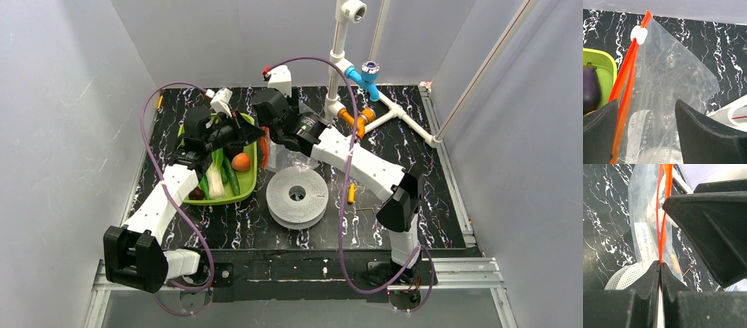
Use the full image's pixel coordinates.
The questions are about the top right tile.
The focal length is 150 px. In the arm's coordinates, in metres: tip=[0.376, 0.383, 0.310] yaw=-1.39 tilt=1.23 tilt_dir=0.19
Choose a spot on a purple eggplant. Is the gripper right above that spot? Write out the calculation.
Purple eggplant: at (586, 89)
Going straight down, the gripper lands at: (648, 125)
Error right in the image ~ -0.155 m
Error up in the image ~ 0.083 m
Image right, in the arm's axes = (cos(yaw), sin(yaw)) = (cos(-1.39), sin(-1.39)) = (0.180, -0.984)
Image up, in the arm's axes = (-sin(yaw), cos(yaw)) = (0.984, 0.180)
Move = error right * image right + error up * image up = -0.155 * (0.180, -0.984) + 0.083 * (0.984, 0.180) = (0.054, 0.167) m
New position = tip + move = (0.376, 0.383) + (0.054, 0.167) = (0.430, 0.550) m
Distance to move = sqrt(0.054**2 + 0.167**2) = 0.176 m
Lined up (within 0.02 m)? 0.176 >= 0.02, so no
